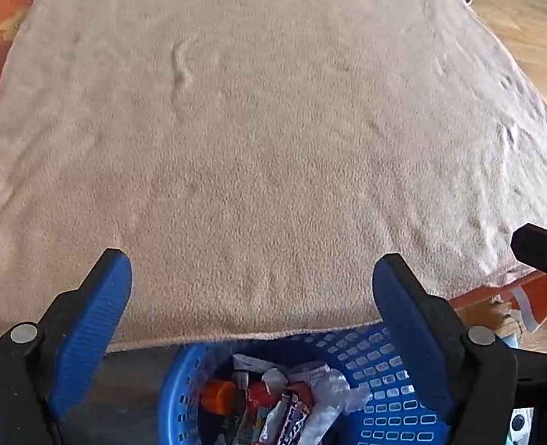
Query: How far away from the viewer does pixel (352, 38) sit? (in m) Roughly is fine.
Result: 0.39
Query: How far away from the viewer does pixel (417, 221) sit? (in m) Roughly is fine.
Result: 0.30
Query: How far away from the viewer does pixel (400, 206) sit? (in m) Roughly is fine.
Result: 0.30
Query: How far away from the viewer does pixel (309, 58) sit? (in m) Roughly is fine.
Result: 0.36
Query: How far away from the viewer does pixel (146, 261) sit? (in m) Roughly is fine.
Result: 0.24
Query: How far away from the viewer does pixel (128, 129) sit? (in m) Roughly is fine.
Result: 0.28
